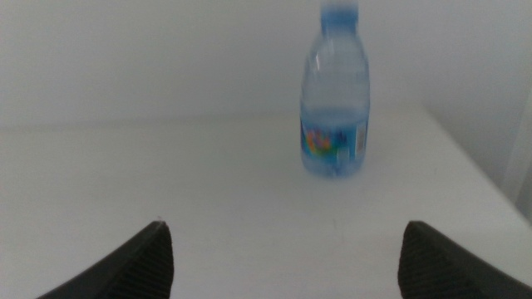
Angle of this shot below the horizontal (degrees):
30 deg
